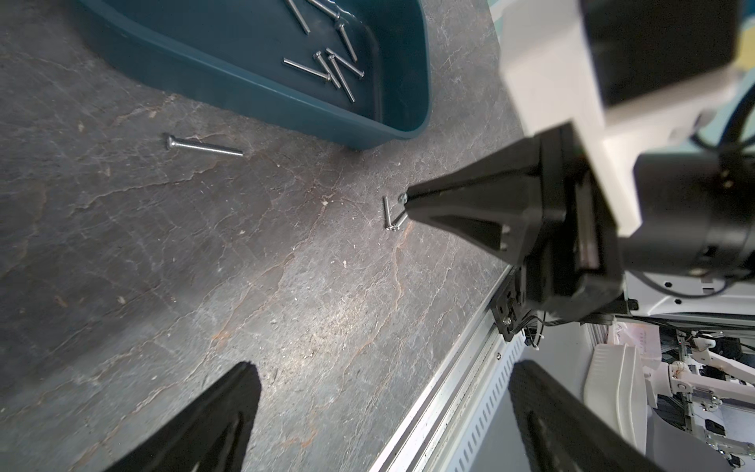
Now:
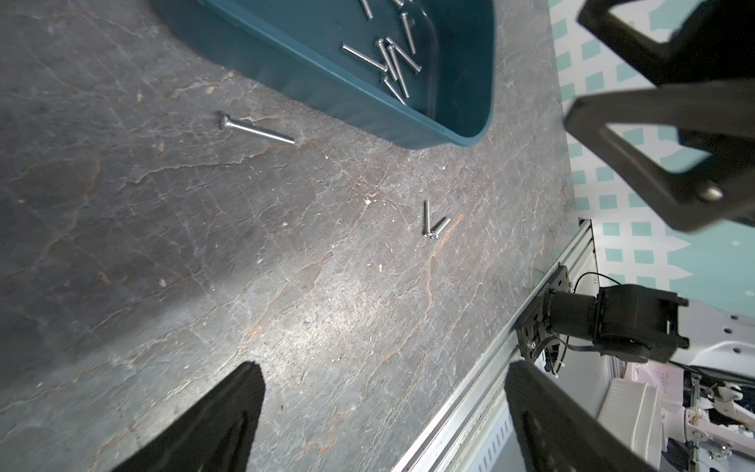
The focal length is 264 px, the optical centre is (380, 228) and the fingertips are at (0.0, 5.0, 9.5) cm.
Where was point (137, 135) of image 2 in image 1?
[82, 164]
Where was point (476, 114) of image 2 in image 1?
[418, 110]
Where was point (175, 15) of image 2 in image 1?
[107, 50]
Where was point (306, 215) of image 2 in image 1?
[263, 222]
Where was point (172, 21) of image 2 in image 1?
[106, 55]
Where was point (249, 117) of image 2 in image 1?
[196, 135]
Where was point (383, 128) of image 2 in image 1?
[331, 132]
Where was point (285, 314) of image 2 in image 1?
[251, 317]
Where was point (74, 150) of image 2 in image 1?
[18, 184]
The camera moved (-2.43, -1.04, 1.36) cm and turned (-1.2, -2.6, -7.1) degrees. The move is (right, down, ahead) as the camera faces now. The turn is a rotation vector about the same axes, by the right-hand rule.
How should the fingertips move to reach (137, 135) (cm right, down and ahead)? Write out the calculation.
Match in image 1: (82, 164)
Lens distortion: small
Without the rotation = (82, 164) rotated by (1.2, 2.6, 7.1) degrees = (116, 127)
Shift in x = 116 - 137 = -21 px
Pixels from centre = 116 - 380 = -264 px
Depth = (focal length · move right - pixels from centre · move ahead) / shift = (264 · (-2.43) - (-264) · 1.36) / (-21) = (-641.52 - (-359.04)) / (-21) = -282.48 / (-21) = 13.5 cm
Right of the camera ≈ -12.5 cm
Down from the camera ≈ -4.5 cm
From the fingertips = (right, down, depth) - fingertips = (-12.5, -4.5, 13.5) - (0.0, 5.0, 9.5) = (-12.5, -9.5, 4.0) cm
Would the fingertips close on that exact spot? no
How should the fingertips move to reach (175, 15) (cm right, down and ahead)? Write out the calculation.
Match in image 1: (107, 50)
Lens distortion: small
Without the rotation = (107, 50) rotated by (1.2, 2.6, 7.1) degrees = (150, 19)
Shift in x = 150 - 175 = -25 px
Pixels from centre = 150 - 380 = -230 px
Depth = (focal length · move right - pixels from centre · move ahead) / shift = (264 · (-2.43) - (-230) · 1.36) / (-25) = (-641.52 - (-312.8)) / (-25) = -328.72 / (-25) = 13.1 cm
Right of the camera ≈ -10.2 cm
Down from the camera ≈ -9.9 cm
From the fingertips = (right, down, depth) - fingertips = (-10.2, -9.9, 13.1) - (0.0, 5.0, 9.5) = (-10.2, -14.9, 3.6) cm
Would the fingertips close on that exact spot? no
